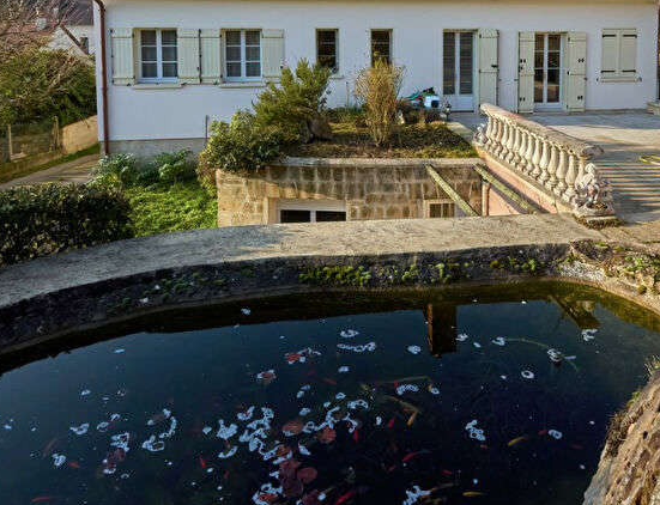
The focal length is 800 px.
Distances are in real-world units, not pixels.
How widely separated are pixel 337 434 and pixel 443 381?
3.18 ft

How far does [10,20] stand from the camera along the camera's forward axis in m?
15.1

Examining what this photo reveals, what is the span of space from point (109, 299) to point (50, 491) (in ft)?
8.93

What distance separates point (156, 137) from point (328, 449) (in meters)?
13.9

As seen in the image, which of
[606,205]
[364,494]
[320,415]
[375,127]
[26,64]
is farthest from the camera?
[26,64]

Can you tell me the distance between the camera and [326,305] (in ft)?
22.6

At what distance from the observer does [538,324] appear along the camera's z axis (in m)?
6.19

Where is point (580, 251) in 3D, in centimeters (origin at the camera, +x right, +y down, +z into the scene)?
(234, -1, 735)

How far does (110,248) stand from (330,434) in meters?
4.16

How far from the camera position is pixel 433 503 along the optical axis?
3938 mm

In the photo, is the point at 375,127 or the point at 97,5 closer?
the point at 375,127

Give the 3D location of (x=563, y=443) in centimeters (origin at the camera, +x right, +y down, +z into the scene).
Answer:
(132, 108, 442)

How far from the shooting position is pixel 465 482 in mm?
4088

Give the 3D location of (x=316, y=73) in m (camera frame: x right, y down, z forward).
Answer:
(-0.21, -3.02, 13.66)

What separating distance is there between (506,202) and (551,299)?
427 centimetres

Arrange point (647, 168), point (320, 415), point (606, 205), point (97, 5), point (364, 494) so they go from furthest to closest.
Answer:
point (97, 5), point (647, 168), point (606, 205), point (320, 415), point (364, 494)

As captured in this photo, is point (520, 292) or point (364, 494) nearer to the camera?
point (364, 494)

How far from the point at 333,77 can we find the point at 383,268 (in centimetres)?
1124

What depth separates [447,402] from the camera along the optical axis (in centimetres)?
496

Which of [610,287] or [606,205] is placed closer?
[610,287]

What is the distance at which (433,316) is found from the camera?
6.55 metres

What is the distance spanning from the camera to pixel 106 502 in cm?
412

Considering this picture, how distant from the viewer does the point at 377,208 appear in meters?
12.6
